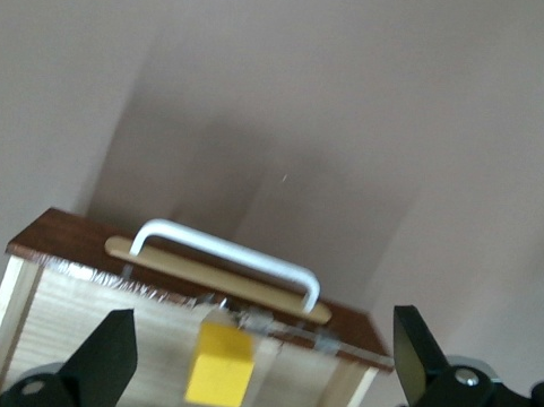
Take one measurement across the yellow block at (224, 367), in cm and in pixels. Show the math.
Physical size ≈ 5.2 cm
Endpoints: (192, 360), (252, 373)
Apparent size = sqrt((252 - 192)^2 + (373 - 360)^2) = 61 px
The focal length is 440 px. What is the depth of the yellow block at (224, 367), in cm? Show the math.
Distance = focal length * physical size / apparent size = 440 * 5.2 / 61 = 37.5 cm
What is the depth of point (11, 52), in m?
0.44
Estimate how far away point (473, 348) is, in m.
0.62
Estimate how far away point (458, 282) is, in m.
0.58
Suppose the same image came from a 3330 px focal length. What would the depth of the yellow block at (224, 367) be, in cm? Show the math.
Distance = focal length * physical size / apparent size = 3330 * 5.2 / 61 = 283.9 cm
